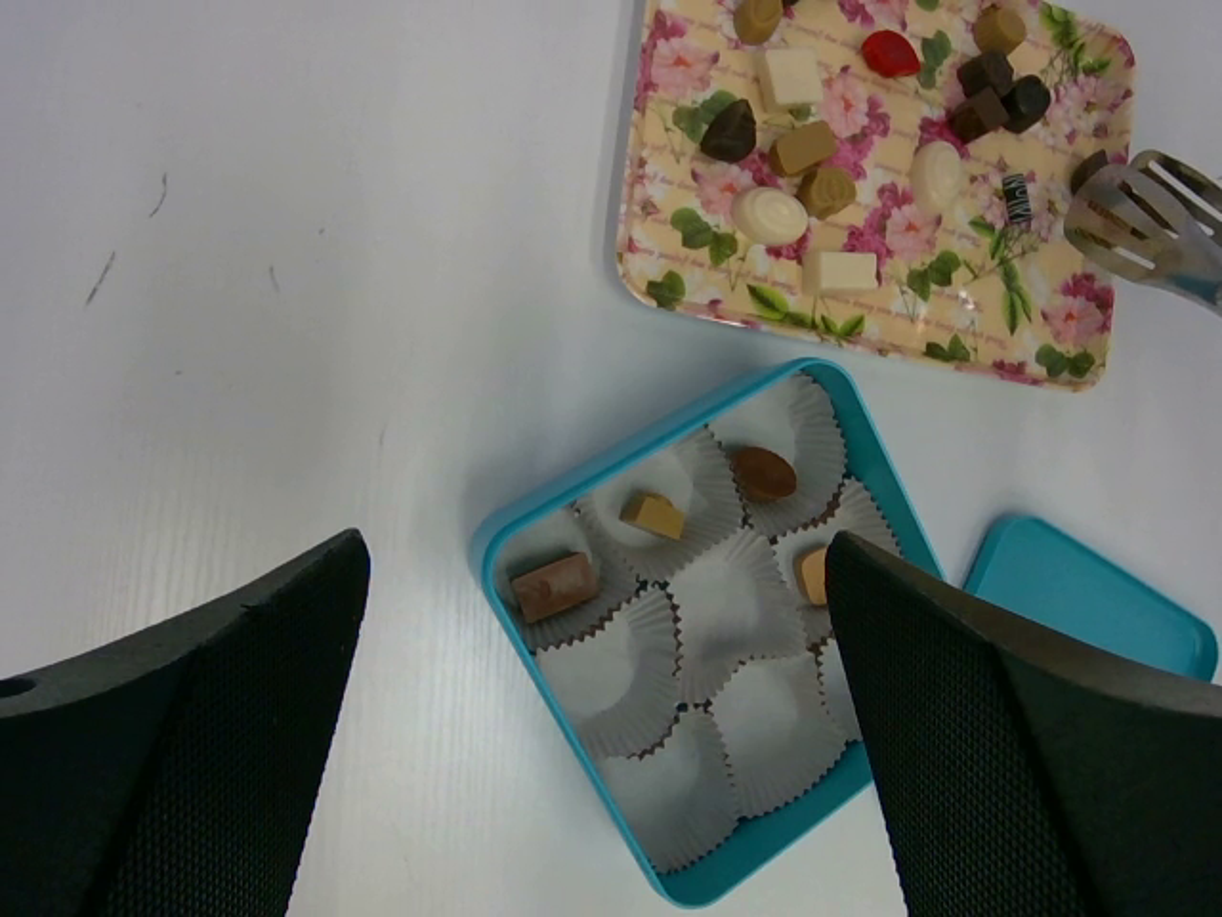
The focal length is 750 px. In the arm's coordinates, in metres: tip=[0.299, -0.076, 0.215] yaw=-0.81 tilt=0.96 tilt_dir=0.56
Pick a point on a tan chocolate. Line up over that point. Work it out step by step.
Tan chocolate: pixel (804, 148)
Spot straight below the gripper: (494, 527)
Gap right in the picture ≈ 0.151 m
Gap up in the picture ≈ 0.181 m
Picture right, in the arm's axes = (cos(yaw), sin(yaw)) = (cos(-0.81), sin(-0.81)) = (0.689, -0.724)
Picture up, in the arm's axes = (-sin(yaw), cos(yaw)) = (0.724, 0.689)
Move = gap right · picture right + gap up · picture up = 0.151 · (0.689, -0.724) + 0.181 · (0.724, 0.689) = (0.235, 0.015) m
Goal = tip + move = (0.299, -0.076) + (0.235, 0.015) = (0.534, -0.061) m
Length of the move = √(0.235² + 0.015²) = 0.235 m
Lined up before moving (within 0.02 m)? 0.235 ≥ 0.02, so no
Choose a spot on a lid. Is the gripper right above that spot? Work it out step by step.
Lid: pixel (1033, 572)
Spot straight below the gripper: (494, 527)
Gap right in the picture ≈ 0.312 m
Gap up in the picture ≈ -0.032 m
Picture right, in the arm's axes = (cos(yaw), sin(yaw)) = (cos(-0.81), sin(-0.81)) = (0.689, -0.724)
Picture up, in the arm's axes = (-sin(yaw), cos(yaw)) = (0.724, 0.689)
Move = gap right · picture right + gap up · picture up = 0.312 · (0.689, -0.724) + (-0.032) · (0.724, 0.689) = (0.192, -0.248) m
Goal = tip + move = (0.299, -0.076) + (0.192, -0.248) = (0.491, -0.324) m
Length of the move = √(0.192² + (-0.248)²) = 0.314 m
Lined up (within 0.02 m)? 0.314 ≥ 0.02, so no
